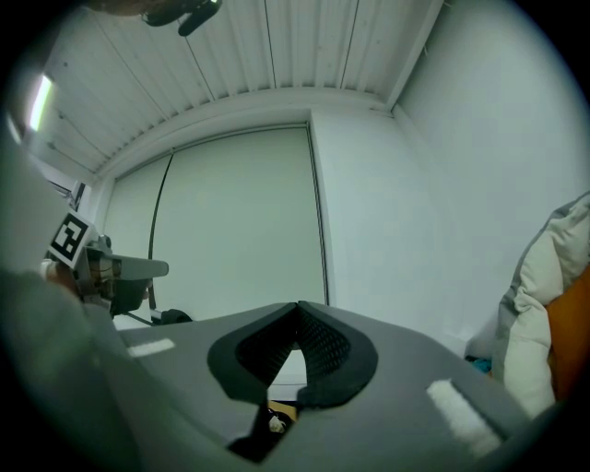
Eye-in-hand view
What is the depth value of the spot at pixel (308, 287)? [inches] Round it. Say it as you would aloud. -> thirty-eight inches
Between the spot at pixel (171, 261) and the spot at pixel (361, 218), which is nearer the lens? -> the spot at pixel (361, 218)
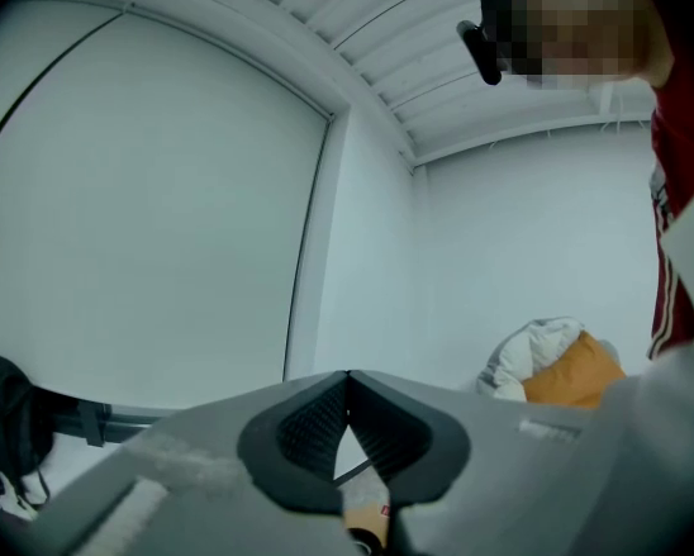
What is the depth value of the spot at pixel (189, 120)? [inches] Round it. Say it as you would aloud. -> twenty-two inches
Between the spot at pixel (267, 265) and the spot at pixel (412, 241), which is nearer the lens? -> the spot at pixel (267, 265)
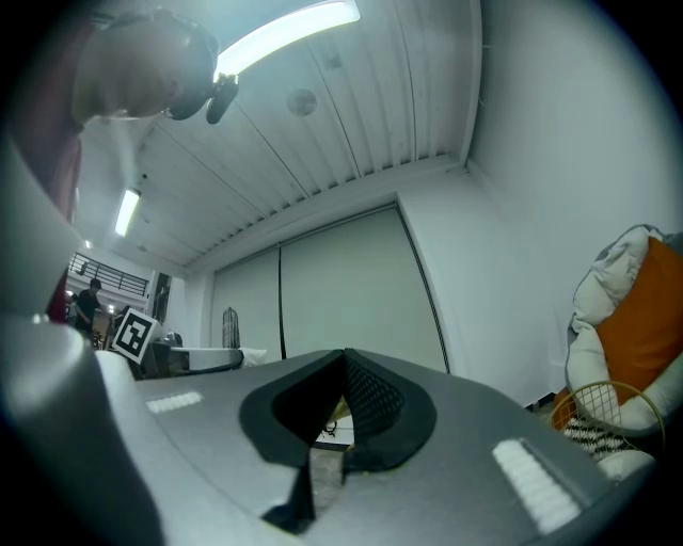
What is the depth value of the spot at pixel (368, 348)? [inches] Round it. Say it as you would aloud. -> fifty-eight inches
Between the spot at pixel (469, 244) and the spot at pixel (348, 260), which is nearer the lens? -> the spot at pixel (469, 244)
